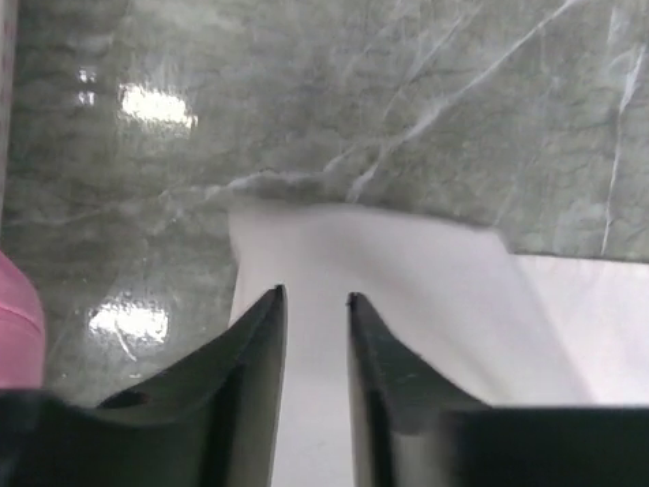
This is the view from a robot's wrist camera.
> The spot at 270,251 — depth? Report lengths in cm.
Depth: 24.4 cm.
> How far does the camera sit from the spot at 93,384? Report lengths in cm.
About 24.4 cm from the camera.
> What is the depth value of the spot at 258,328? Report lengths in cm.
Around 11.3 cm.
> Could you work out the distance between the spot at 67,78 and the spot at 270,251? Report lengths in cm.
10.9 cm or so.
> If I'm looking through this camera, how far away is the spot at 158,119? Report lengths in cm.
Close to 22.2 cm.
